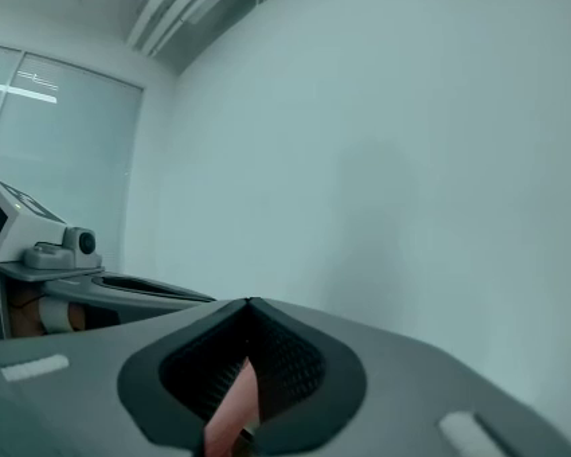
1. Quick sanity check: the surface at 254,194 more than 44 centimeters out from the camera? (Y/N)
Y
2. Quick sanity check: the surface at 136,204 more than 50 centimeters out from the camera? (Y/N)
Y
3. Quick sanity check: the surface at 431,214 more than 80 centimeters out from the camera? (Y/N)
N
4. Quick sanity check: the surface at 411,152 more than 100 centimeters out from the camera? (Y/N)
N
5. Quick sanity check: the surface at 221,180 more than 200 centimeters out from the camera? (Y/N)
N
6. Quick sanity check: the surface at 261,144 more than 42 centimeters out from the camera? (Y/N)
Y
